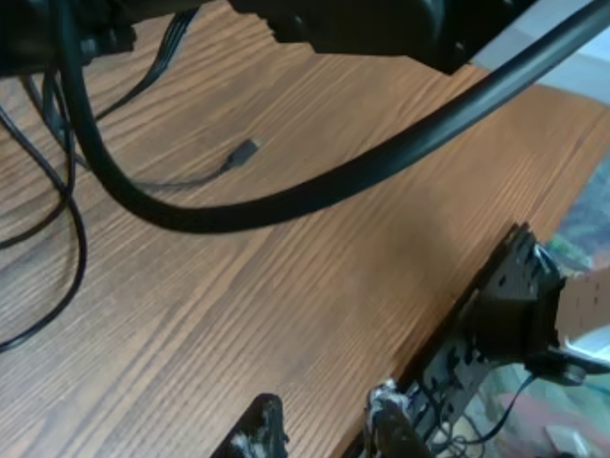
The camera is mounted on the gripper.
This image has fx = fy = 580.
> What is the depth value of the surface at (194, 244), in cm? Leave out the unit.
44.8
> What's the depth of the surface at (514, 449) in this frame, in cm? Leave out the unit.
182.4
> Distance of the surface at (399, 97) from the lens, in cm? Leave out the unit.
59.1
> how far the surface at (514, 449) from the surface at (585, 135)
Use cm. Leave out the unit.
134.3
